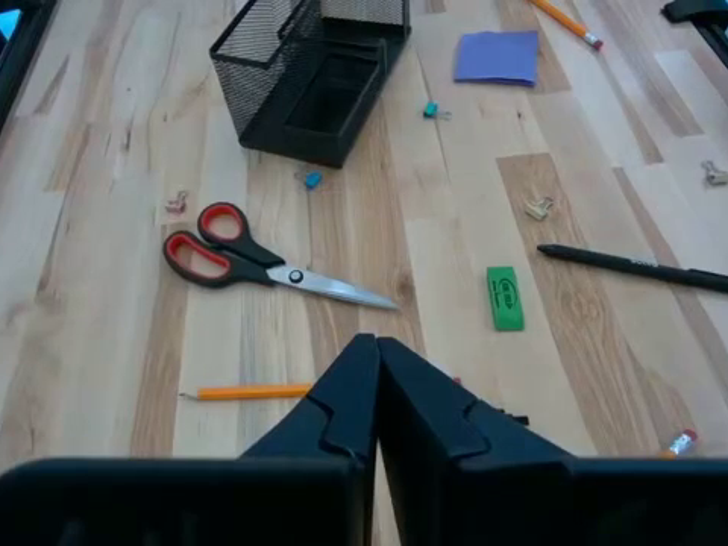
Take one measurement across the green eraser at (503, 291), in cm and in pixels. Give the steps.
Real size ≈ 4.7 cm
Edge pixels: (500, 267), (510, 329)
Apparent size = sqrt((510 - 500)^2 + (329 - 267)^2) = 63 px
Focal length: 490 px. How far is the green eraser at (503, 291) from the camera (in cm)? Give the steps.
Depth = focal length * real size / apparent size = 490 * 4.7 / 63 = 36.6 cm
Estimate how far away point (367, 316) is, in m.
0.360
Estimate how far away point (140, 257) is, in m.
0.410
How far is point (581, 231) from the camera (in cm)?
37.9
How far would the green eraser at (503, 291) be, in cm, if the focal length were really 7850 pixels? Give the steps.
Depth = focal length * real size / apparent size = 7850 * 4.7 / 63 = 585.6 cm
